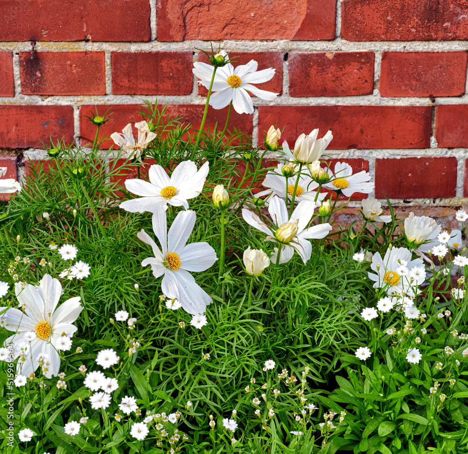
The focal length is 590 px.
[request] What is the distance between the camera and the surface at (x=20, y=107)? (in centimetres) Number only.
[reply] 75.6
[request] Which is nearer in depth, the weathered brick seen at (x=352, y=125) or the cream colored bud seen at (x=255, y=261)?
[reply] cream colored bud
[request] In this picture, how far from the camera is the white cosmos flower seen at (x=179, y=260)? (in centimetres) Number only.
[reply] 57.0
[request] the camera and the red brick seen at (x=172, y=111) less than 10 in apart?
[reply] Nope.
